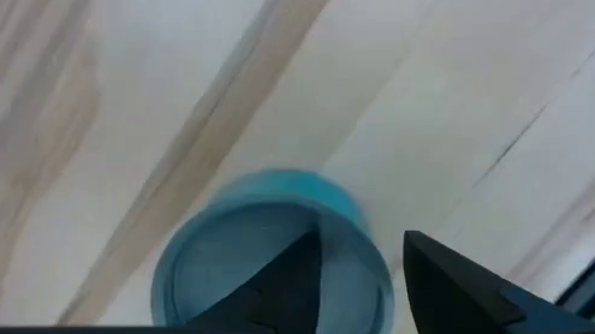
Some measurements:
Query: camera to the surface at x=262, y=135 distance pls
Report lengths in cm.
Result: 12.0 centimetres
Query: What distance separates the low teal can near x=222, y=276 from the camera? Report lengths in cm.
Result: 12.2 centimetres
Query: the depth at the surface at x=302, y=222? Report lengths in cm.
Result: 11.8 centimetres
Query: If I'm looking through this camera, how far away is the surface at x=340, y=320? Report lengths in cm.
Result: 12.7 centimetres
Query: Could you estimate how far the surface at x=432, y=231 is from the camera? Report lengths in cm.
Result: 12.5 centimetres
Query: The surface at x=83, y=206 is how far from the camera? Report lengths in cm.
Result: 12.9 centimetres
Query: From this vantage point, how far off is the surface at x=280, y=9? Report lengths in cm.
Result: 11.2 centimetres
Query: What's the distance from my viewpoint to the surface at x=100, y=101? Report lengths in cm.
Result: 12.0 centimetres
